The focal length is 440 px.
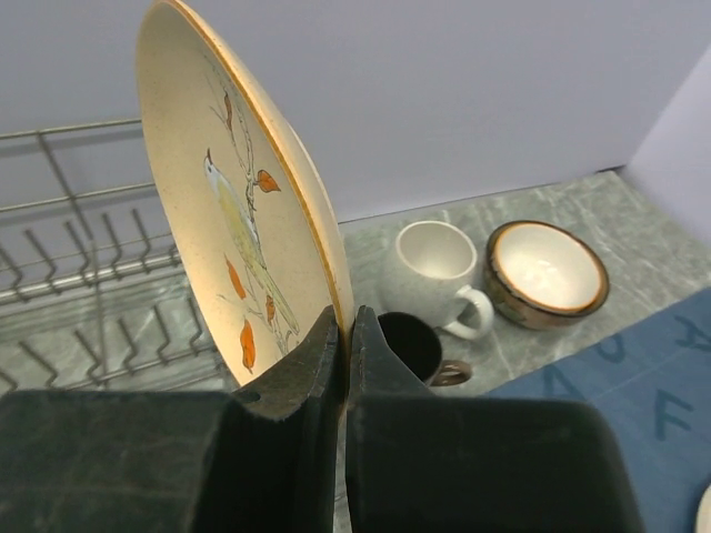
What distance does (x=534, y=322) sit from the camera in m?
0.433

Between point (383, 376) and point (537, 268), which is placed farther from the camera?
point (537, 268)

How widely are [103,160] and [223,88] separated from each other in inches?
11.19

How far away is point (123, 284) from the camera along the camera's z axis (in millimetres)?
452

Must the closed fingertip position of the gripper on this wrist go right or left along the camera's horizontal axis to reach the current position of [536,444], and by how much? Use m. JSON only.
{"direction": "right", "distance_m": 0.018}

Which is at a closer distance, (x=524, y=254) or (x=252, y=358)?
(x=252, y=358)

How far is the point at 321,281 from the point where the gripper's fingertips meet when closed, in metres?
0.023

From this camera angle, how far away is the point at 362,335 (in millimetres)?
112

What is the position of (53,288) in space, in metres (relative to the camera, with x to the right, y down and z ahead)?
(-0.311, 0.024, 0.435)

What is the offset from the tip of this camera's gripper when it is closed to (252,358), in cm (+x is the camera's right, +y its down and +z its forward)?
(-6.1, 3.7, 11.1)

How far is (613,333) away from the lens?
1.592ft

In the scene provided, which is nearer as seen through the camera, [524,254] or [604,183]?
[524,254]

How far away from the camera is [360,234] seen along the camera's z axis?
541 mm

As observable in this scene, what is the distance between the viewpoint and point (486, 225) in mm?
580

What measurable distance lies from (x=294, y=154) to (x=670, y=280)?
603mm

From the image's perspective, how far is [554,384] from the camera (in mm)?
431

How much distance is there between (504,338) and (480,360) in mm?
42

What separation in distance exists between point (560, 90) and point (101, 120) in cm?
50.0

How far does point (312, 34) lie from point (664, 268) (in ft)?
1.713

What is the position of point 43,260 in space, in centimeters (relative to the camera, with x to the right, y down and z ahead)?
(-31.8, -0.4, 43.1)

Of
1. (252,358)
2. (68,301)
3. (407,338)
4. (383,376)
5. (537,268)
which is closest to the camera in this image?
(383,376)

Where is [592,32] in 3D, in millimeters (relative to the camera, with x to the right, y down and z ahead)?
(257, -260, 484)

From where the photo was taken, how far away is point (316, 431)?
0.066 m

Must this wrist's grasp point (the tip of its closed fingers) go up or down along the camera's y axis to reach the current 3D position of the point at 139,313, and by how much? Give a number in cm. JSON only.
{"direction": "down", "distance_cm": 3.1}

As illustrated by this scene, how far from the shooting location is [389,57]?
0.413 metres

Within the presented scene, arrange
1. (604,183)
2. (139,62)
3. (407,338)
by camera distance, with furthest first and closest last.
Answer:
(604,183)
(407,338)
(139,62)
